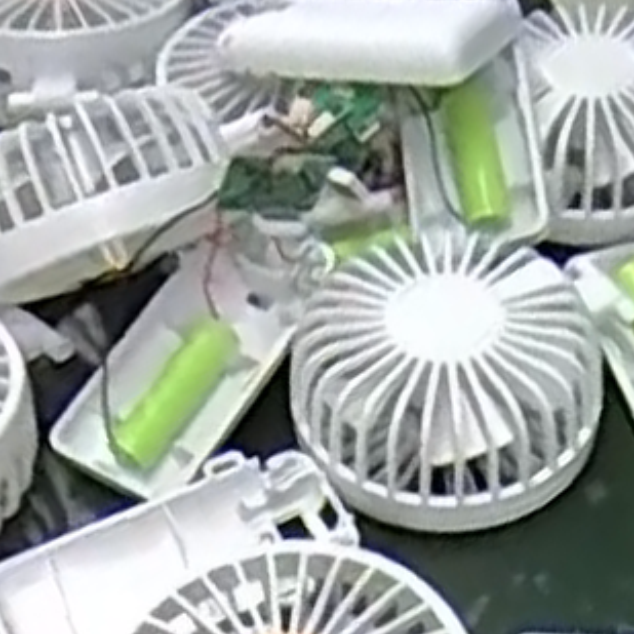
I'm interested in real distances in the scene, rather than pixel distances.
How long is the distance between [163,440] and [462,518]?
90mm

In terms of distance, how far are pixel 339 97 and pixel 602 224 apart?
0.309 feet

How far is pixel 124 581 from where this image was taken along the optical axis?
1.321 ft

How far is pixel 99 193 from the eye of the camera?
0.409 metres

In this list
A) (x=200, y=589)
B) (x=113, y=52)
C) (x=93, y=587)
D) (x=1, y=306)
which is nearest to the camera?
(x=200, y=589)

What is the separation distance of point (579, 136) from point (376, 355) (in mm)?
121

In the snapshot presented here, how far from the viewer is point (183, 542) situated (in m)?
0.409

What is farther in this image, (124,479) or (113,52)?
(113,52)

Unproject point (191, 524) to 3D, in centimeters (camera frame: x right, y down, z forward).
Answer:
(-3.4, 5.7, 41.1)

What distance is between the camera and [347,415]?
40.3 centimetres

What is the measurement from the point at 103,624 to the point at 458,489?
101 mm

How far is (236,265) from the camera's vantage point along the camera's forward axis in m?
0.460

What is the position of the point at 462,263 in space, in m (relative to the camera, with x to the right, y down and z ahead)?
(0.042, -0.015, 0.424)

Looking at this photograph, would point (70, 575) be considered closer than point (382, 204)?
Yes

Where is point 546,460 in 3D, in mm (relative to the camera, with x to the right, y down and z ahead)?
(63, 39, 402)

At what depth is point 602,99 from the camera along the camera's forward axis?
0.478 m

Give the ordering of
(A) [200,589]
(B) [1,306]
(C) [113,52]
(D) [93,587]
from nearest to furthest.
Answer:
(A) [200,589] → (D) [93,587] → (B) [1,306] → (C) [113,52]

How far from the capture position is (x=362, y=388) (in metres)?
0.400

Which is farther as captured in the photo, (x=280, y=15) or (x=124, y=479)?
(x=280, y=15)

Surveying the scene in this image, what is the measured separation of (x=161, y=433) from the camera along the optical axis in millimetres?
428

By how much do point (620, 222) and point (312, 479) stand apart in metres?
0.143

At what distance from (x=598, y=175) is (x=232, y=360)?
0.441 feet

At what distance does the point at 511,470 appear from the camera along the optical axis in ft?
1.301
